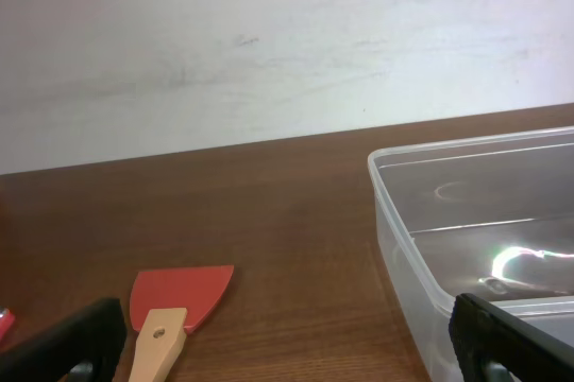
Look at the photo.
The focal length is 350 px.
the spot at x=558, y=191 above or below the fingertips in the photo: above
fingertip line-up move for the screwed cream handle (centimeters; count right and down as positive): [-10, +15]
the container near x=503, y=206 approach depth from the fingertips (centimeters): 24
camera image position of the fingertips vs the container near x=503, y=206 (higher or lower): lower
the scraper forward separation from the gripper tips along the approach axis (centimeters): 17
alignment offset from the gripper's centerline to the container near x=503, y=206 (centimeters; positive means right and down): [+22, +10]
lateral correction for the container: right
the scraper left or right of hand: left
